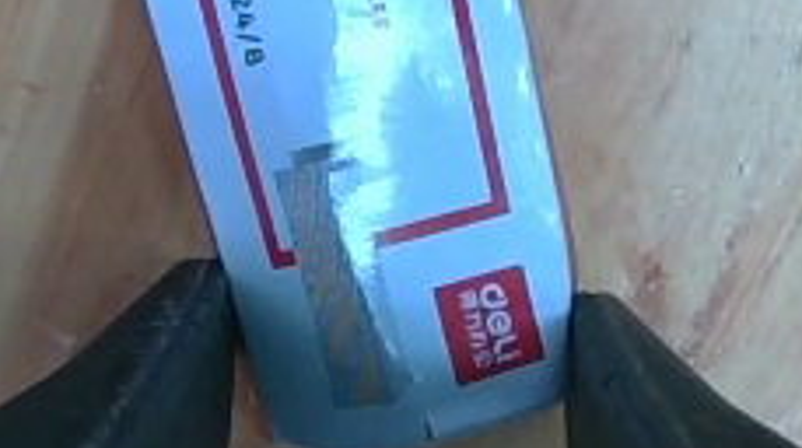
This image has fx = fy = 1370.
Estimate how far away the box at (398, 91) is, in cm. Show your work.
Actual size ≈ 3.5 cm
Edge pixels: (190, 144), (529, 59)
Size in the image = √((529 − 190)² + (144 − 59)²) = 349 px
Distance = focal length × actual size / size in the image = 1370 × 3.5 / 349 = 13.7 cm
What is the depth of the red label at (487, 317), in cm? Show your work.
Actual size ≈ 1.0 cm
Edge pixels: (478, 279), (502, 374)
Size in the image = √((502 − 478)² + (374 − 279)²) = 98 px
Distance = focal length × actual size / size in the image = 1370 × 1.0 / 98 = 14.0 cm
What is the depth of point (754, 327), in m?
0.15
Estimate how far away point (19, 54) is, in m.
0.15
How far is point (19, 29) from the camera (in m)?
0.15
